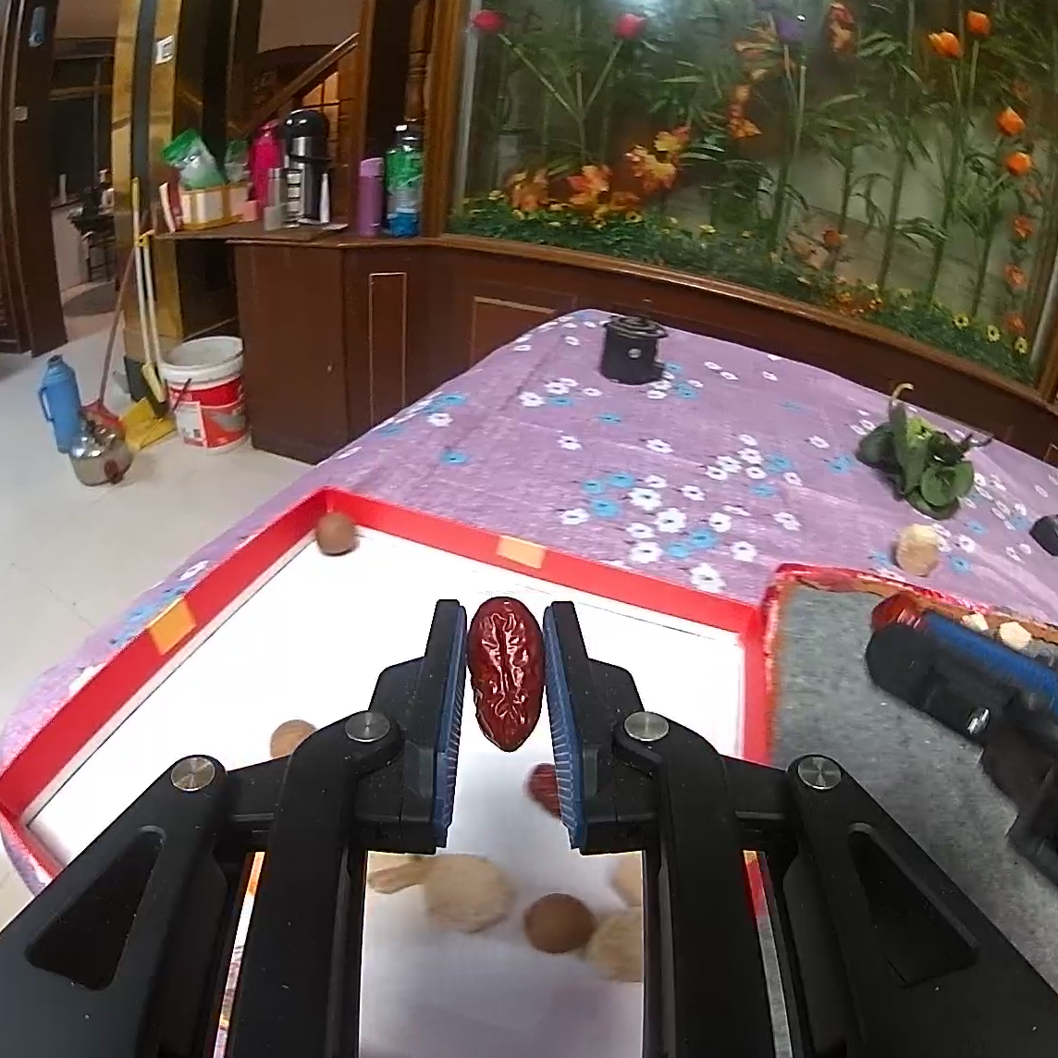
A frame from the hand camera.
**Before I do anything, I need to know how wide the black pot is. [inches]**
2.4 inches

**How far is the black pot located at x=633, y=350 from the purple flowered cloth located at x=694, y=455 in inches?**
6.2 inches

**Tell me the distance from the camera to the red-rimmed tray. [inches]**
11.9 inches

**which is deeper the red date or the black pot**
The black pot

